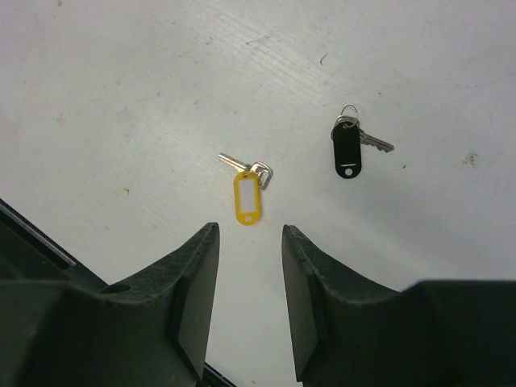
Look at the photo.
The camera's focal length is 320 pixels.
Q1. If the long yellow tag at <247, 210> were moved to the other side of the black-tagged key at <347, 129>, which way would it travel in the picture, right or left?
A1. right

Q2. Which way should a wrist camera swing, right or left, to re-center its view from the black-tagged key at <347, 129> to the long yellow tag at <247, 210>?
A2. left

